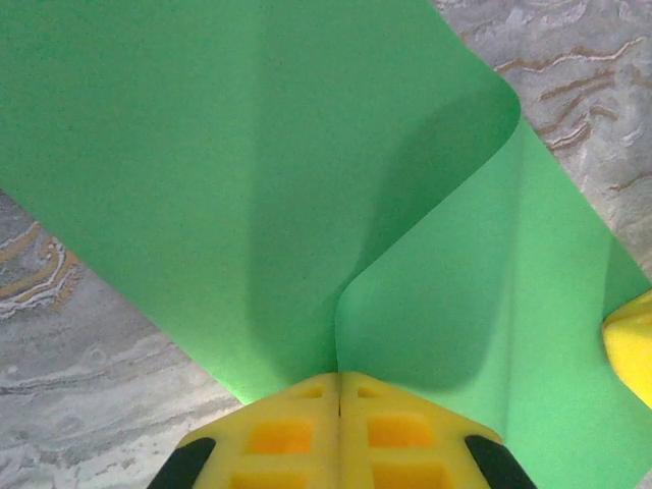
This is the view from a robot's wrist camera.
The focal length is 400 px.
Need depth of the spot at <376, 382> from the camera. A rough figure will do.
The depth of the spot at <376, 382> is 3 inches.
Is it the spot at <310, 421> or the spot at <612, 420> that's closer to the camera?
Looking at the spot at <310, 421> and the spot at <612, 420>, the camera sits closer to the spot at <310, 421>.
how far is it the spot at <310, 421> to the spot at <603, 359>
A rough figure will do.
Taking depth into account, the spot at <310, 421> and the spot at <603, 359> are 3 inches apart.
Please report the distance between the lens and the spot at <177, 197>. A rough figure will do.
Along the camera's viewing axis, the spot at <177, 197> is 3 inches out.
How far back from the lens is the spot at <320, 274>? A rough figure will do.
The camera is separated from the spot at <320, 274> by 4 inches.
